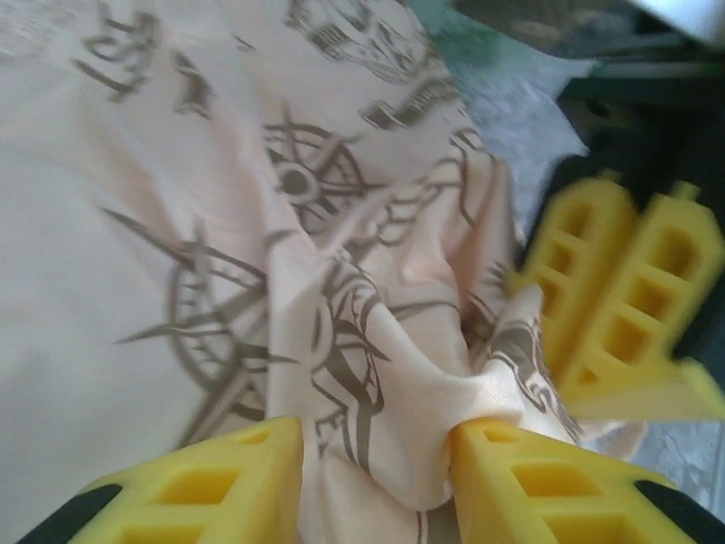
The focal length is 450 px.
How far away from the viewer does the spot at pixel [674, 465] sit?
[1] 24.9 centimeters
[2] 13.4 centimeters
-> 1
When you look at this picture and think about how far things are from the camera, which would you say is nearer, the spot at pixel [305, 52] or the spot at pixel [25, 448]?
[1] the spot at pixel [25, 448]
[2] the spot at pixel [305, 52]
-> 1
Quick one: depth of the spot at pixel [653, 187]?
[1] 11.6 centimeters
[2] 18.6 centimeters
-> 1
